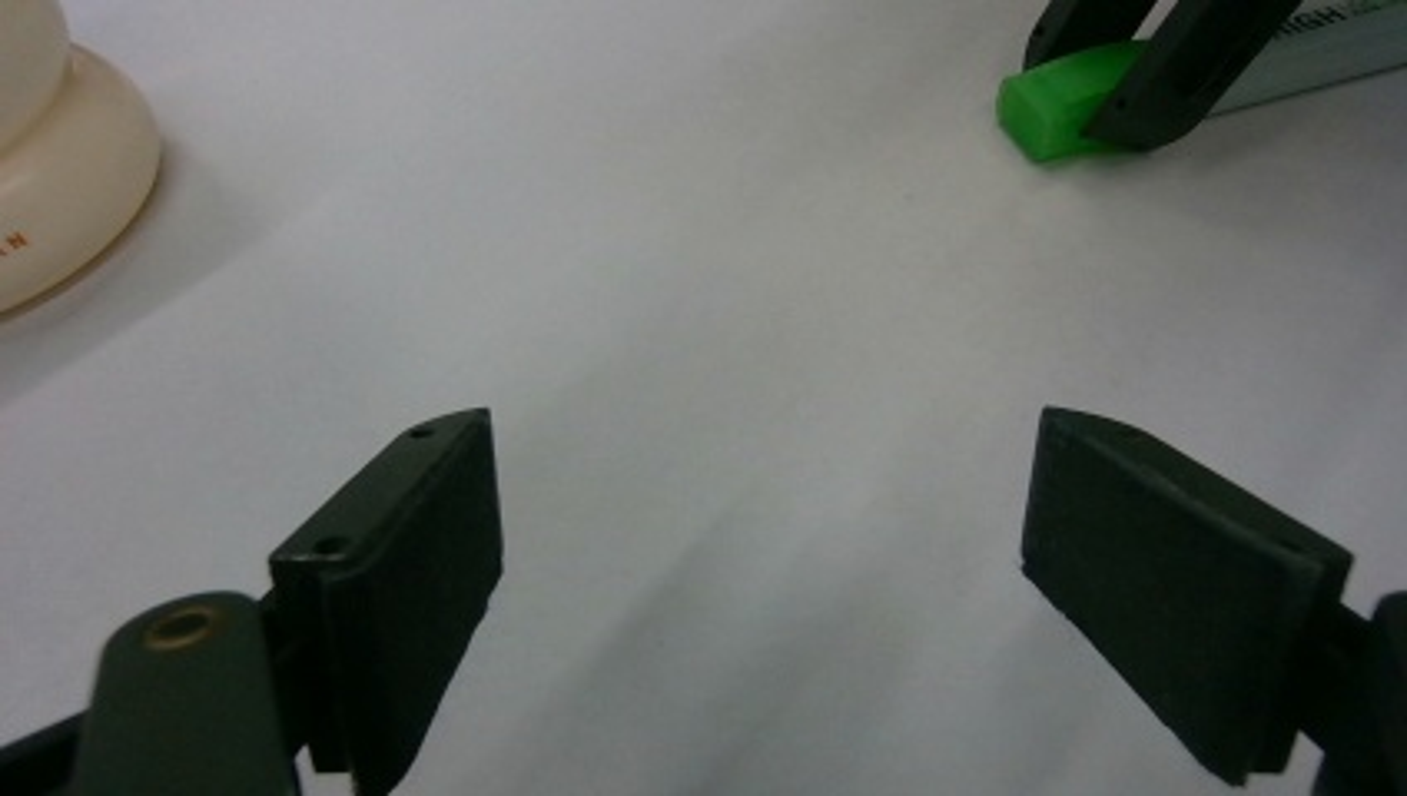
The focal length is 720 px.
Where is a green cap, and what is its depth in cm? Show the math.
Position in the image: (1053, 97)
Edge pixels: (1066, 56), (1085, 151)
Apparent size = sqrt((1085 - 1066)**2 + (151 - 56)**2) = 97 px
Real size ~ 2.3 cm
Distance = focal length * real size / apparent size = 720 * 2.3 / 97 = 17.1 cm
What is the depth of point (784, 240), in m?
0.175
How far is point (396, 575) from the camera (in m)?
0.068
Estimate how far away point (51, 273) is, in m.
0.183
